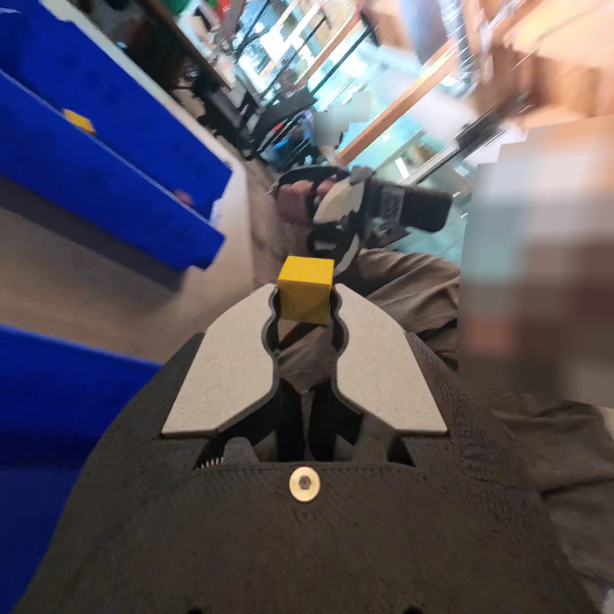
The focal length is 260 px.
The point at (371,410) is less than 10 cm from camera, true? yes
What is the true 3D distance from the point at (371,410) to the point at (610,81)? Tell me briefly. Roughly 436.7 cm.
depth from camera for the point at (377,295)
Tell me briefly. Maybe 51.8 cm.
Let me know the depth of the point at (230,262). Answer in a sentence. I'd estimate 49.1 cm.
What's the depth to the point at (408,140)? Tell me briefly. 470.3 cm from the camera.
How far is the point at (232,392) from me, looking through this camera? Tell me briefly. 7.2 cm or so.
